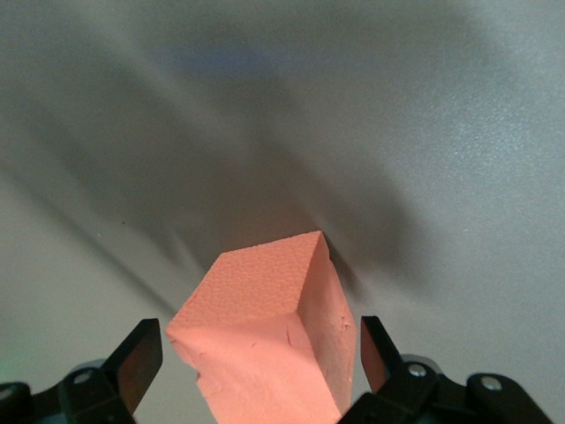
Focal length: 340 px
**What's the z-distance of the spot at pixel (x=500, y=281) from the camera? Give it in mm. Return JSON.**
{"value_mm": 158}

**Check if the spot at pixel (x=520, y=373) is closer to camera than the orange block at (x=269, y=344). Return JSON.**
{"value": false}

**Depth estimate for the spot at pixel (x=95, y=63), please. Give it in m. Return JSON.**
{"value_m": 0.163}

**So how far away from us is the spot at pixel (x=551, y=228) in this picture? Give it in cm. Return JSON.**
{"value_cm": 14.4}

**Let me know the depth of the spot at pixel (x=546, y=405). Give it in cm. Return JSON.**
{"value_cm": 17.8}

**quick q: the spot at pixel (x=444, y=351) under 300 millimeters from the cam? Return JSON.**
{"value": true}

